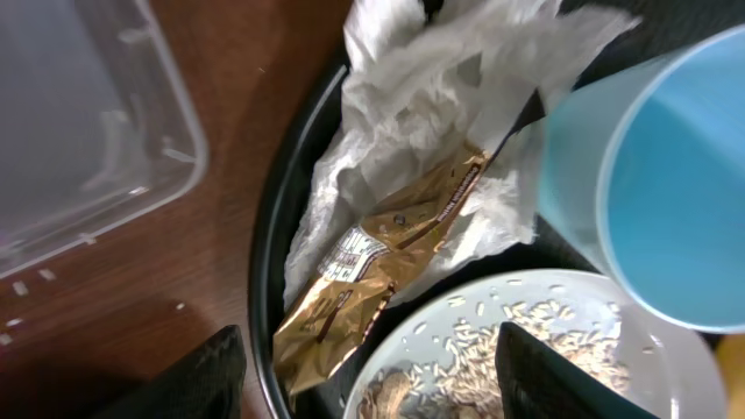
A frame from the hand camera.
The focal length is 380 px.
Q: Pulling the plate at (676, 388) to centre it in the picture: is the trailing edge its left or right side?
(a) right (b) left
A: (a) right
Q: To centre the shallow black tray at (681, 22) in the shot, which way should the camera pan, right or left?
(a) right (b) left
A: (a) right
